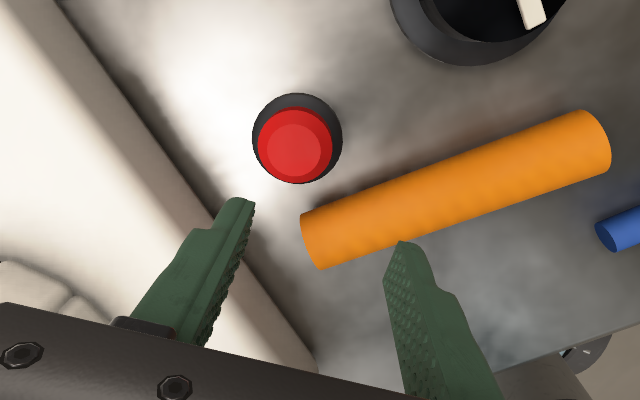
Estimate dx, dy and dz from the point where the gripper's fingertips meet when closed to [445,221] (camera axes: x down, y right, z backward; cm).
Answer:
(-0.5, 6.7, -5.7)

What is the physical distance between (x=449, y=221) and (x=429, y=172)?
0.028 metres

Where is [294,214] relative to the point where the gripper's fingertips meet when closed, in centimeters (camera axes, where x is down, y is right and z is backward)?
(-0.7, -1.7, -9.6)

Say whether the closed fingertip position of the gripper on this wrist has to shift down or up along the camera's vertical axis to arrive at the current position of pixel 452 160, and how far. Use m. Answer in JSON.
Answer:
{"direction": "up", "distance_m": 0.038}

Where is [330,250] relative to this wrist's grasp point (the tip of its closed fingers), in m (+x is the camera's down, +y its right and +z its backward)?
(0.011, 0.005, -0.064)

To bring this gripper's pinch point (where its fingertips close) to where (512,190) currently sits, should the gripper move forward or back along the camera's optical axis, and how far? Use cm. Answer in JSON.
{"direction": "forward", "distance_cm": 4.7}

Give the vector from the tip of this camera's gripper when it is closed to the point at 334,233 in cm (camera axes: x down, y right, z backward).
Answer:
(0.2, 0.7, -6.2)

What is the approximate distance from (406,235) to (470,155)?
0.179 ft

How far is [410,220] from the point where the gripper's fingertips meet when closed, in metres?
0.073

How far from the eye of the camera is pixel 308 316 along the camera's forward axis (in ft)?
0.915

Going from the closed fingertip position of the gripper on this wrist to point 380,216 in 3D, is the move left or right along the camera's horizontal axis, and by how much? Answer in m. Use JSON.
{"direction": "right", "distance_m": 0.032}

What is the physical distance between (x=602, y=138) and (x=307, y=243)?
0.513 feet

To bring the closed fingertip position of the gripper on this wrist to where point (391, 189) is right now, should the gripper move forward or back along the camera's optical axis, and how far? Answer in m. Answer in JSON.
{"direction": "forward", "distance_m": 0.061}

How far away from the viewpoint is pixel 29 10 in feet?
0.572

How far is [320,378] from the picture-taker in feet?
0.205

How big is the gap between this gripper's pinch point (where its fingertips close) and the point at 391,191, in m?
0.074

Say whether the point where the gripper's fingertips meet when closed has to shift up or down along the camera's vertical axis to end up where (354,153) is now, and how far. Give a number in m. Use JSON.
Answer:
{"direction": "up", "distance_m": 0.044}

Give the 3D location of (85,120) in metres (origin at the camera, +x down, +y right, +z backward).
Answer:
(-0.036, -0.107, -0.178)

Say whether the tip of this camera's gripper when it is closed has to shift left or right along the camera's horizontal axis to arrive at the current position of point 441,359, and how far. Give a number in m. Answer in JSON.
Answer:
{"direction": "right", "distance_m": 0.029}

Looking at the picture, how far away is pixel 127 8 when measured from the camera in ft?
0.668
